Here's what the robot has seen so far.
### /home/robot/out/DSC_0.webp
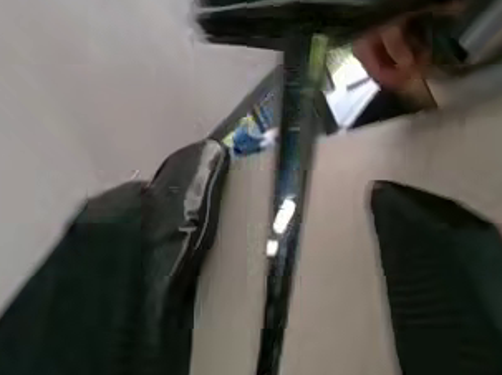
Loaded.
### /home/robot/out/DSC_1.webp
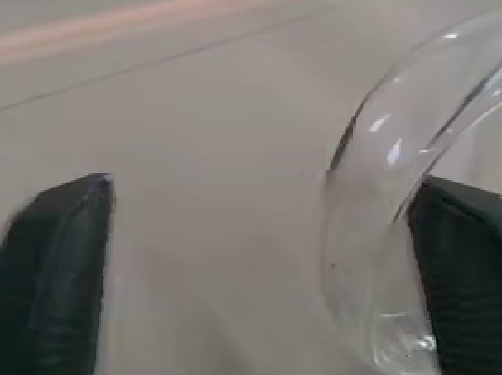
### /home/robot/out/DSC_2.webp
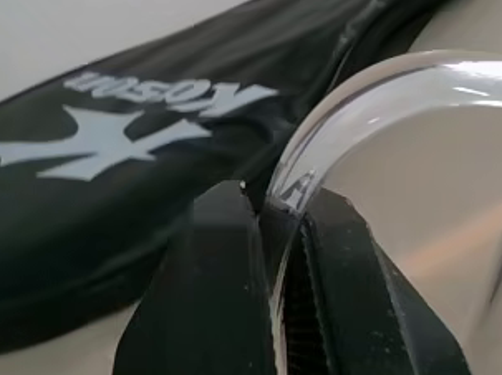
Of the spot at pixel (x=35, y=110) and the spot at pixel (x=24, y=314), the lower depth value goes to the spot at pixel (x=24, y=314).
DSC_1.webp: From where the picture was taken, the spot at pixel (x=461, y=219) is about 8.7cm away.
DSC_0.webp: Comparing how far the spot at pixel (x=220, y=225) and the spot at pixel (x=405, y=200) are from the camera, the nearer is the spot at pixel (x=405, y=200).
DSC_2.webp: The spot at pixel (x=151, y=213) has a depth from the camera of 26.6cm.
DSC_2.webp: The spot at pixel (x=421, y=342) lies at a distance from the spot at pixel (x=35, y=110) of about 35.7cm.
